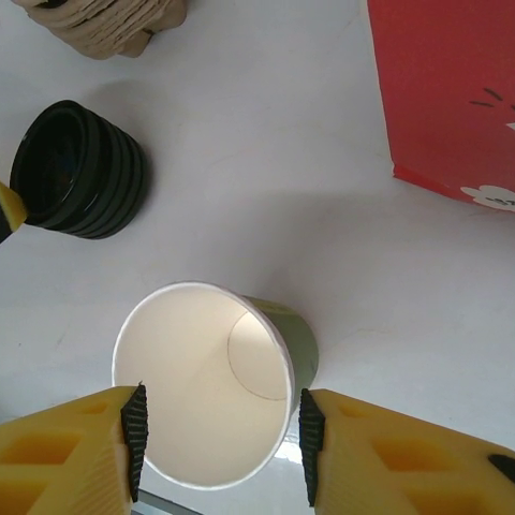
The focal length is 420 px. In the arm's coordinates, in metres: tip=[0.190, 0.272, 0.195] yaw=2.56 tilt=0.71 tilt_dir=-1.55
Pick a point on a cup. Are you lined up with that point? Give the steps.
Cup: at (223, 359)
Where the gripper would land if lowered straight down: (354, 341)
Error right in the picture ≈ -0.085 m
Error up in the picture ≈ -0.016 m
Picture right, in the arm's axes = (cos(yaw), sin(yaw)) = (cos(2.56), sin(2.56)) = (-0.836, 0.549)
Picture up, in the arm's axes = (-sin(yaw), cos(yaw)) = (-0.549, -0.836)
Move = error right × picture right + error up × picture up = -0.085 × (-0.836, 0.549) + (-0.016) × (-0.549, -0.836) = (0.080, -0.033) m
Goal = tip + move = (0.190, 0.272) + (0.080, -0.033) = (0.270, 0.239) m
Length of the move = √(0.080² + (-0.033)²) = 0.087 m
Lined up (within 0.02 m)? 0.087 ≥ 0.02, so no
